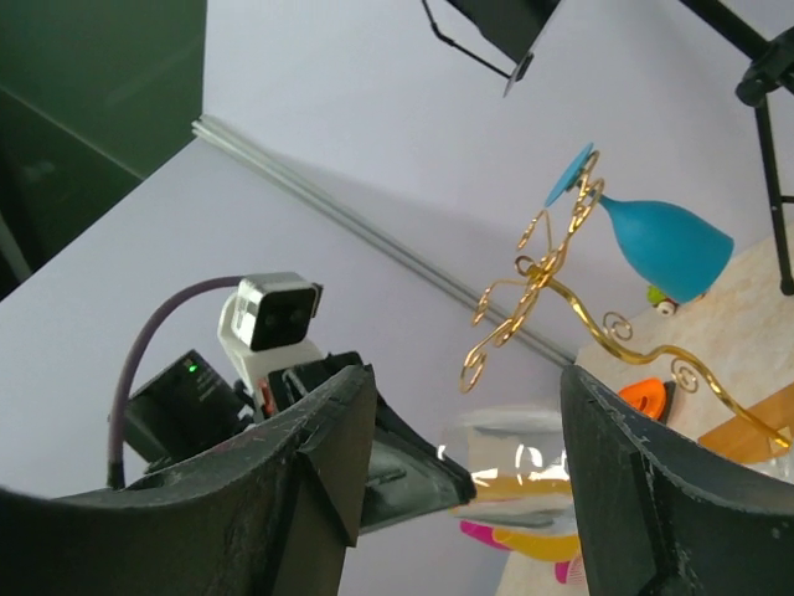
- the rack seen at <572, 298> lateral side: right
